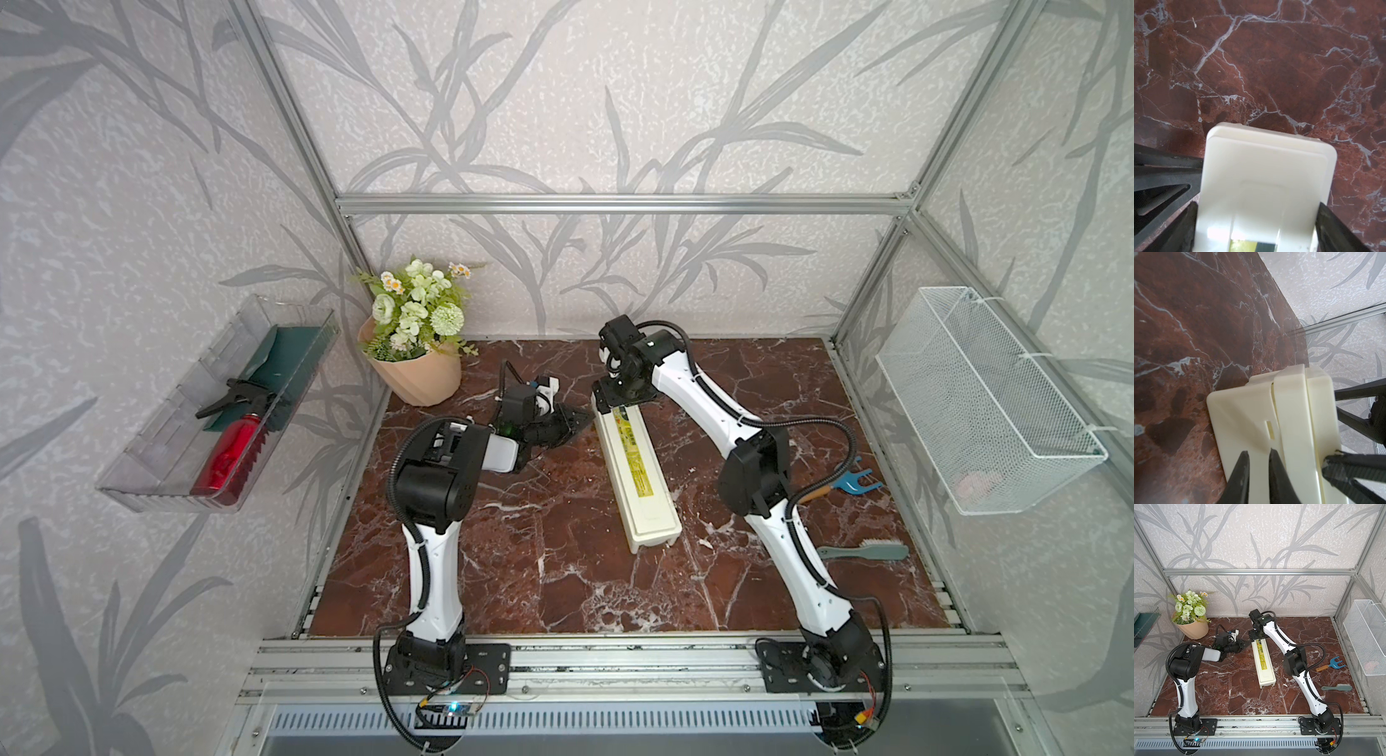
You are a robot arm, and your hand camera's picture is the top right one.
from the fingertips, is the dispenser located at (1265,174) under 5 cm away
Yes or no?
yes
